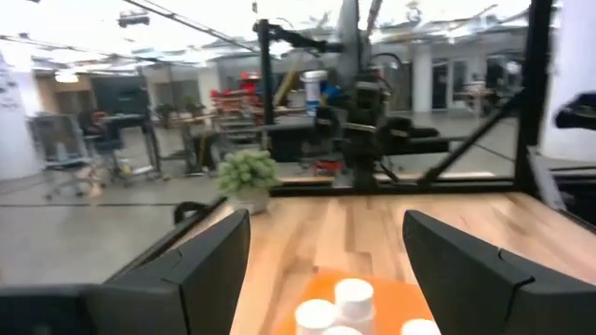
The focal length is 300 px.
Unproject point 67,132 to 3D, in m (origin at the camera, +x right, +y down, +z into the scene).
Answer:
(-2.816, -0.456, 3.602)

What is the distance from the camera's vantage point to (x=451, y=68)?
3.164 metres

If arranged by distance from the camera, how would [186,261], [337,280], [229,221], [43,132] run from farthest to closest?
[43,132] → [337,280] → [229,221] → [186,261]

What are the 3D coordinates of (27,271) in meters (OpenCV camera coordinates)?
(-1.745, 0.645, 1.906)

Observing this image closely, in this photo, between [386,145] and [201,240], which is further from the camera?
[386,145]

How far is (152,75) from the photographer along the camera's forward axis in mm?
3841

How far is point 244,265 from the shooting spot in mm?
98

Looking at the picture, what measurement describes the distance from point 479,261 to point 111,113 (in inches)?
173.69

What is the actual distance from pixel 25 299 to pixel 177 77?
4.345 meters

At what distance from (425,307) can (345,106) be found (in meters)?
0.353

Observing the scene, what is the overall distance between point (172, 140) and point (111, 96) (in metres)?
0.871

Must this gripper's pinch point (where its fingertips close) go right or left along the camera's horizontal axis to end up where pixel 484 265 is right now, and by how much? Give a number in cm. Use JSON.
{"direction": "right", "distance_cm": 3.0}

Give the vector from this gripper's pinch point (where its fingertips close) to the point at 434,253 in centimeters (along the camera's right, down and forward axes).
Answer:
(2.8, 0.5, -2.4)

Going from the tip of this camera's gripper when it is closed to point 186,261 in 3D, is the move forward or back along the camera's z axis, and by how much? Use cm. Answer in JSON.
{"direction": "back", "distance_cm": 4.3}

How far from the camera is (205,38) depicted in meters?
3.831

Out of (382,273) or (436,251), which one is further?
(382,273)

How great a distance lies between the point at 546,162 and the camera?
2.112 feet

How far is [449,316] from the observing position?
79mm

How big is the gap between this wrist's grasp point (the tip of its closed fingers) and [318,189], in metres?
0.553

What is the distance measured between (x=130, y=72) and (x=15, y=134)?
1528 mm

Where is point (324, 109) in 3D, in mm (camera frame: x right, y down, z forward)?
(45, -115, 570)

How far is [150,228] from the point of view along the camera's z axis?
7.565ft

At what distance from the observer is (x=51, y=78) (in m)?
3.483

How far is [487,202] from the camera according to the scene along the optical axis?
22.43 inches

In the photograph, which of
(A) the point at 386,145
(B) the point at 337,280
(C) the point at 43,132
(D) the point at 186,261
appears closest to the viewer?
(D) the point at 186,261

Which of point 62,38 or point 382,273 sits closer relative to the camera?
point 382,273

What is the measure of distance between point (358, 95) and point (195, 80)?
3864mm
